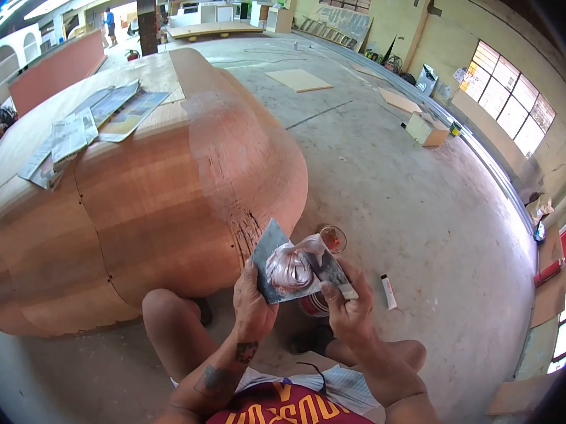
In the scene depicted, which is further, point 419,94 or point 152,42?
point 419,94

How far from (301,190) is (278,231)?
14.69 inches

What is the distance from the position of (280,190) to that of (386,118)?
1.802 meters

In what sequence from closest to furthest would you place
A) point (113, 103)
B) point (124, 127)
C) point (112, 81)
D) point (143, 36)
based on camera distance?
point (124, 127) < point (113, 103) < point (112, 81) < point (143, 36)

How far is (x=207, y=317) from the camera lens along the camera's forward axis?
708 millimetres

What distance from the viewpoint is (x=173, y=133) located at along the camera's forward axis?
0.450 meters

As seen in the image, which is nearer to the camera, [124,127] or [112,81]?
[124,127]

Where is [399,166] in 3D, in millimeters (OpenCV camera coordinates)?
(894, -340, 1468)

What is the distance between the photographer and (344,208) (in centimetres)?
116.2

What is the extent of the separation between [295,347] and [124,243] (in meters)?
0.689

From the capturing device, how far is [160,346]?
303 millimetres

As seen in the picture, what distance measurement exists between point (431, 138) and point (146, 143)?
89.18 inches

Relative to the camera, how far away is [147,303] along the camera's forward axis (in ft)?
1.091

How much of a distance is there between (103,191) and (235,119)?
396mm

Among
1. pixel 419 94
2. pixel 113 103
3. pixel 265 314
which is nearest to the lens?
pixel 265 314

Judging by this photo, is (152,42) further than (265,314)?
Yes

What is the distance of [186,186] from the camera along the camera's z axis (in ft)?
1.673

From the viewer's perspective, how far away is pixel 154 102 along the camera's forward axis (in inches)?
19.78

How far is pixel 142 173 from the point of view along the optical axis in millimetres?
432

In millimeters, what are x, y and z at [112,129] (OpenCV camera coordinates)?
(-445, -217, 409)

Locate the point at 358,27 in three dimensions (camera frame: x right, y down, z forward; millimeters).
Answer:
(1651, -3810, 3069)

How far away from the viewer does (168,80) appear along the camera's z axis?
0.592m

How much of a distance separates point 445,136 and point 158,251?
9.009ft
